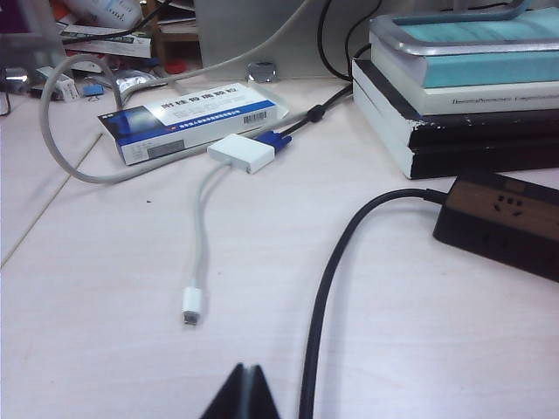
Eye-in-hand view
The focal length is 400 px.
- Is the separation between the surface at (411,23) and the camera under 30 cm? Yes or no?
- no
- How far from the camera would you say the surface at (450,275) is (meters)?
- 0.284 m
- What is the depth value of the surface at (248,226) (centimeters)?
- 33.4 cm
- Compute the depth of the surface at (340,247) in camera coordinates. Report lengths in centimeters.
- 30.0 cm
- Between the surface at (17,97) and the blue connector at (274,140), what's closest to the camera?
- the blue connector at (274,140)
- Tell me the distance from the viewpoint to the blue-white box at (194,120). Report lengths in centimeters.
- 45.0 cm
